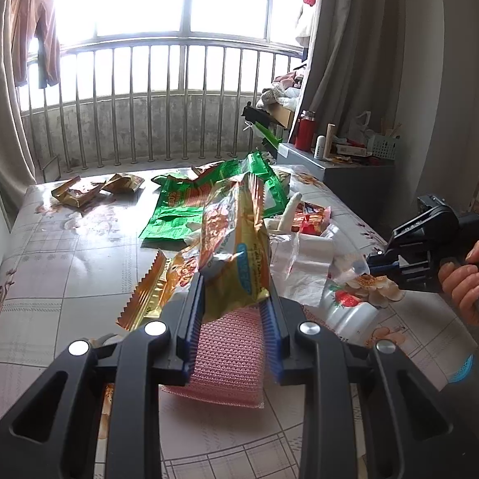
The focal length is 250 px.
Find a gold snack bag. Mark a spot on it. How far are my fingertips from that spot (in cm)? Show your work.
Where the fingertips would meet: pixel (227, 286), depth ≈ 13.1 cm
Gold snack bag: pixel (233, 263), depth ≈ 10.6 cm
Forward = object depth − fingertip depth = 10.6 − 13.1 = -2.5 cm
Right of the fingertips ≈ 0.2 cm
Down from the fingertips ≈ -1.7 cm
Distance = √(forward² + right² + down²) = √((-2.5)² + 0.2² + (-1.7)²) = 3.0 cm
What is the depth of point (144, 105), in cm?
180.2
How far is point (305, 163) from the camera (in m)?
1.034
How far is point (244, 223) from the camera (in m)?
0.120
